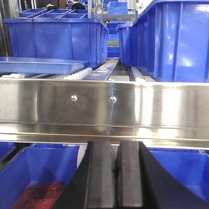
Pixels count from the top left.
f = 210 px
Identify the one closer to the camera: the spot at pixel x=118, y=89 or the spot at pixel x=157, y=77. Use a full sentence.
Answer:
The nearer to the camera, of the spot at pixel x=118, y=89 and the spot at pixel x=157, y=77, is the spot at pixel x=118, y=89.
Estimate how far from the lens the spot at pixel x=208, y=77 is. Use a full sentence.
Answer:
Seen from the camera, the spot at pixel x=208, y=77 lies at a depth of 404 mm.
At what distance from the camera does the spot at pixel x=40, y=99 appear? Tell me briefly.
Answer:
The depth of the spot at pixel x=40, y=99 is 328 mm.
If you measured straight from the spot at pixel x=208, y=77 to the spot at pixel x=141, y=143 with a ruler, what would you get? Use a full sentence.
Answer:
As the crow flies, the spot at pixel x=208, y=77 to the spot at pixel x=141, y=143 is 355 mm.
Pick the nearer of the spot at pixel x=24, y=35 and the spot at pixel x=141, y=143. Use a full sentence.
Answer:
Comparing the spot at pixel x=24, y=35 with the spot at pixel x=141, y=143, the nearer to the camera is the spot at pixel x=141, y=143.
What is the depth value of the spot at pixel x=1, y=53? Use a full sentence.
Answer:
The spot at pixel x=1, y=53 is at a depth of 834 mm.
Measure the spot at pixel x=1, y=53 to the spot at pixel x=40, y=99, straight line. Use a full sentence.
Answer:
A string stretched from the spot at pixel x=1, y=53 to the spot at pixel x=40, y=99 would measure 613 mm.
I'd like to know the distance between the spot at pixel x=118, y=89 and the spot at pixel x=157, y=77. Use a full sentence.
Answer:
The spot at pixel x=118, y=89 and the spot at pixel x=157, y=77 sit about 158 mm from each other.
